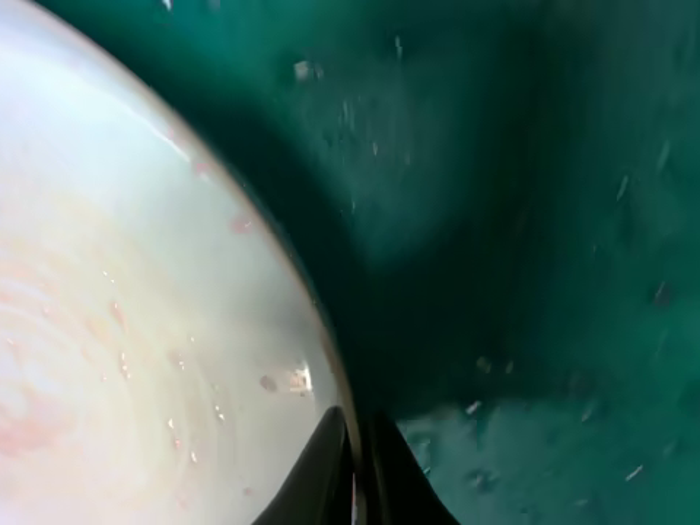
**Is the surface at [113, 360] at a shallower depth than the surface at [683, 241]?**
no

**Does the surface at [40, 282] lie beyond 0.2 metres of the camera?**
no

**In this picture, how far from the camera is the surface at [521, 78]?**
around 0.075 metres

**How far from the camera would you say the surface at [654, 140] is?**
around 0.073 metres

